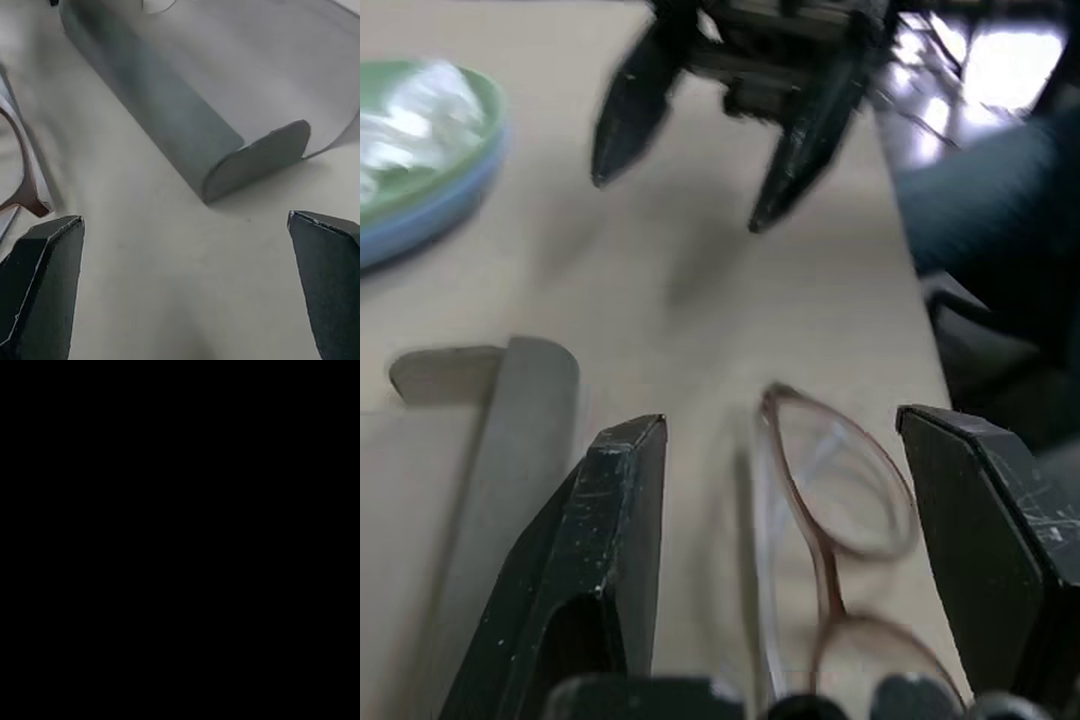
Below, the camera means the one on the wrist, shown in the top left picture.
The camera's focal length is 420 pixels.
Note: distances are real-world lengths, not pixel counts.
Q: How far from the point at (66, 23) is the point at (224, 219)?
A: Approximately 5.8 in
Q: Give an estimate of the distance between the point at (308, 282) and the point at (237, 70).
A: Approximately 6.5 in
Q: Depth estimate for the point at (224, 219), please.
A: Approximately 6.9 in
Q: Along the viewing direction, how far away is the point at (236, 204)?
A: Approximately 7.2 in
